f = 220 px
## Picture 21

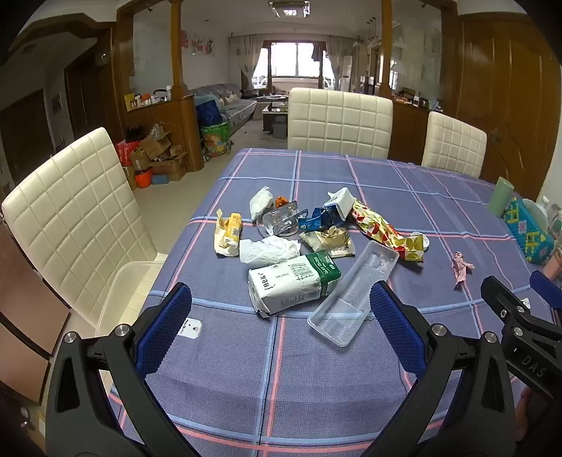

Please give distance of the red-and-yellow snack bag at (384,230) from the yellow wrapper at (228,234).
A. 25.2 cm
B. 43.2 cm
A

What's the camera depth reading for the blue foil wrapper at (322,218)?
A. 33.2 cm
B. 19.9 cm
A

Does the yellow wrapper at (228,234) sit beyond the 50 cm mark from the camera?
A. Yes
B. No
B

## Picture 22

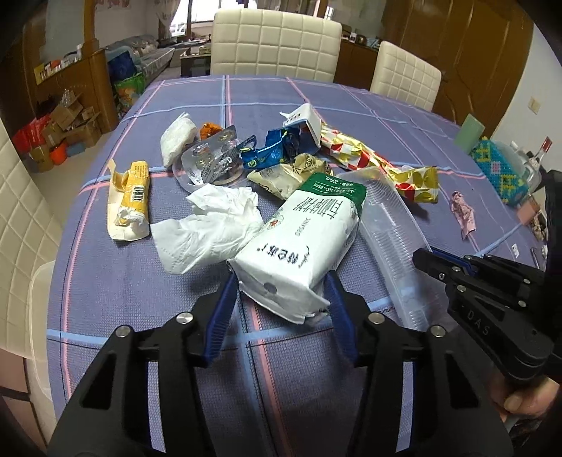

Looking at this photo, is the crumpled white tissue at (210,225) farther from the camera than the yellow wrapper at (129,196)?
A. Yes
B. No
B

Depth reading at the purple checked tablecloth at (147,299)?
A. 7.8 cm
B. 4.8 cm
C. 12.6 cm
C

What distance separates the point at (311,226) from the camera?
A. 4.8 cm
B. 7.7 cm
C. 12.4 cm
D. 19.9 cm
C

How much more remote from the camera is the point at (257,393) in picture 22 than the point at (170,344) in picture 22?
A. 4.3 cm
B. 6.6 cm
A

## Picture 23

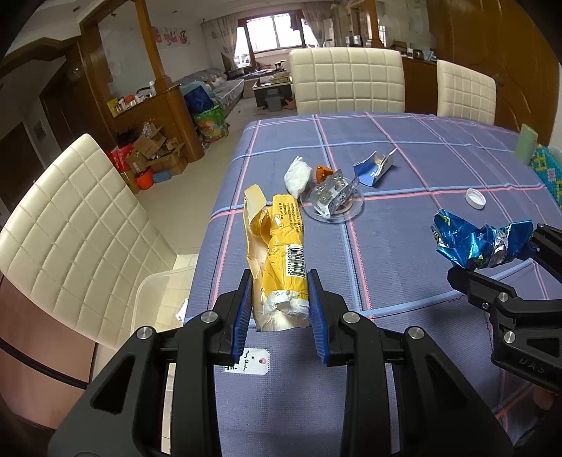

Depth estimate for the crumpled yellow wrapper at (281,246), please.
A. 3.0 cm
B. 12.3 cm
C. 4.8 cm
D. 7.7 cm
B

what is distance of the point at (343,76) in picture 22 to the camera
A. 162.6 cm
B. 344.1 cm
A

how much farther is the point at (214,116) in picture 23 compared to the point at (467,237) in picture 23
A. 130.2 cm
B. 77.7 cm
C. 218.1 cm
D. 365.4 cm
C

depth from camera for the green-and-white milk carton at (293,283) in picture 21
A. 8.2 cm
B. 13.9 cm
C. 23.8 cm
C

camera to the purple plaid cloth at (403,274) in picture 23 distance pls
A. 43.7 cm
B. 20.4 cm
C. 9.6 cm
B

